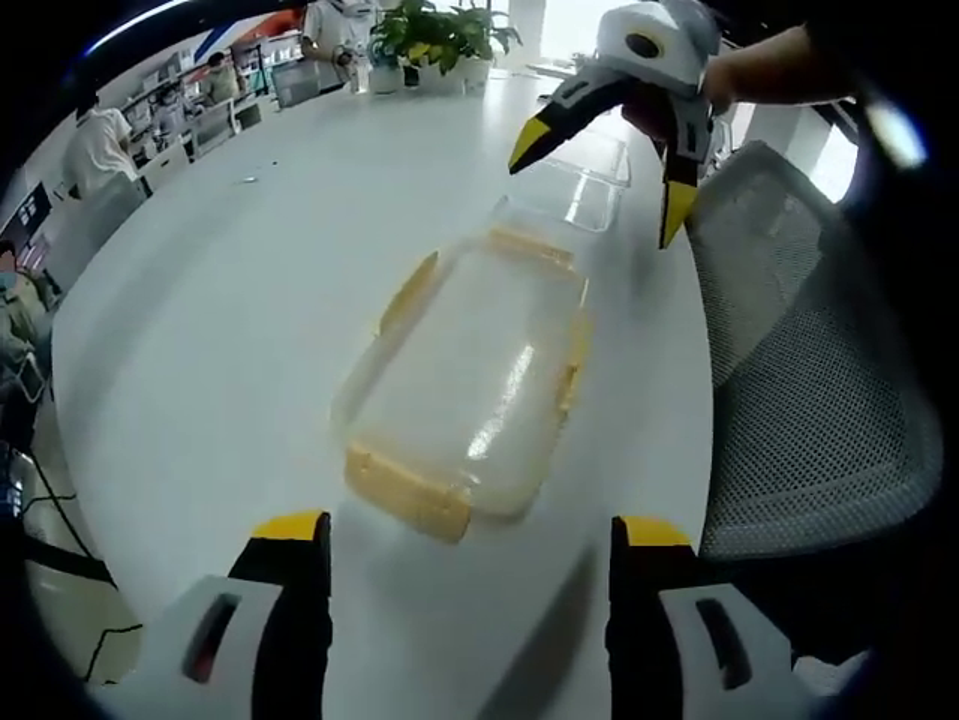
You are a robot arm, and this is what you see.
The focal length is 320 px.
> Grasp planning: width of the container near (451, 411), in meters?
I'd put it at 0.118 m.
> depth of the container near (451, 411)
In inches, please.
That's 6.4 in.
